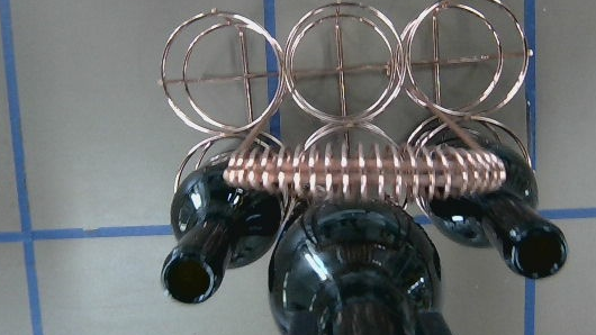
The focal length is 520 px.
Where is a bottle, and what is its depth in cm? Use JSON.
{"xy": [226, 225], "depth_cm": 27.8}
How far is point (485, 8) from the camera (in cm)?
47.3
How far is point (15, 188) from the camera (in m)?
0.49
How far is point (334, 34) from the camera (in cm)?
47.4
